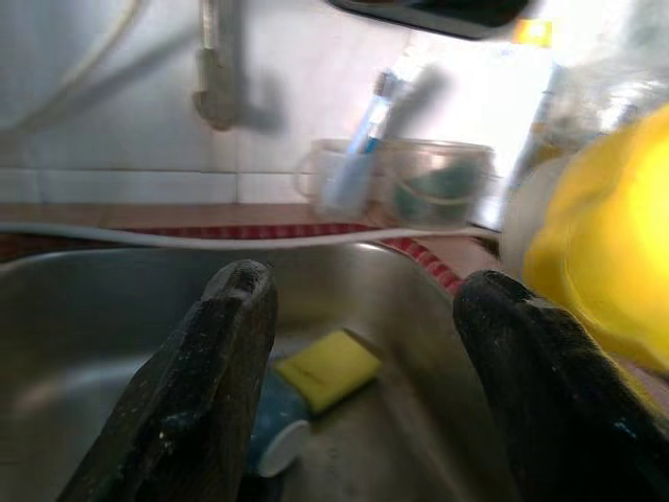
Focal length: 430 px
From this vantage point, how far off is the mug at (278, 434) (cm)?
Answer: about 33.3 cm
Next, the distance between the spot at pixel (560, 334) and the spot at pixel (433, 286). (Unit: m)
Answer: about 0.340 m
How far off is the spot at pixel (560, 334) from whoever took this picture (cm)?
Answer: about 7.0 cm
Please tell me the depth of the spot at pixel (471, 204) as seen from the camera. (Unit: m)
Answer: about 0.470 m
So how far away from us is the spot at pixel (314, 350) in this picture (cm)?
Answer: about 46.5 cm
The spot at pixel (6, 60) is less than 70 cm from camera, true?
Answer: yes
